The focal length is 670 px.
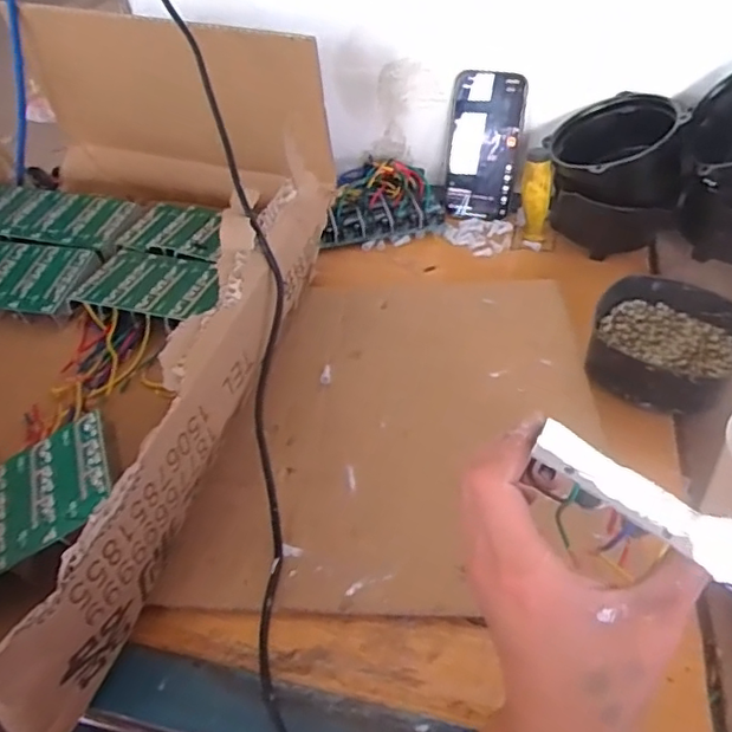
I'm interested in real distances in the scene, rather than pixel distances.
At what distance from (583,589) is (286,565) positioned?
234 mm

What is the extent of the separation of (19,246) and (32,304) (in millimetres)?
83

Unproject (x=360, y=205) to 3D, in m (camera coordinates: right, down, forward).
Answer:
(-0.007, -0.190, 0.769)

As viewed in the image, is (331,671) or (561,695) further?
(331,671)

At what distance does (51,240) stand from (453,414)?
0.42 meters

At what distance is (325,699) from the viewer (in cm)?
42.0

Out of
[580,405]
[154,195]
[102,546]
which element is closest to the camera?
[102,546]

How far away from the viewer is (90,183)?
737 millimetres

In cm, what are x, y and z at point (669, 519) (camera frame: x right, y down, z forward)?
(12.9, 6.4, 29.3)

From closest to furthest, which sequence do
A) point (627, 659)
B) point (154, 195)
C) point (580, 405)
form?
point (627, 659)
point (580, 405)
point (154, 195)

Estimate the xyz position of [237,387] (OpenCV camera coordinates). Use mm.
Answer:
(-95, 14, 493)

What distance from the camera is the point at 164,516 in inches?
16.72

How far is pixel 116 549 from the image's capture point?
1.253 feet

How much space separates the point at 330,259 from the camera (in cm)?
73.2

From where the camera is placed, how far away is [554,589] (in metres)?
0.29

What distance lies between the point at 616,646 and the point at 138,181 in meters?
0.65

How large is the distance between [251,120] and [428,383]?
28.8cm

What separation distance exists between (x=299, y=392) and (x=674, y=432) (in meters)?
0.31

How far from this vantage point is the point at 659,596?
30.4 centimetres

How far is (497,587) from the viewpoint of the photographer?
302 mm

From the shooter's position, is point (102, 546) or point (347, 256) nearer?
point (102, 546)

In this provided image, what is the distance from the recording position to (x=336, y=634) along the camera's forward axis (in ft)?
1.47
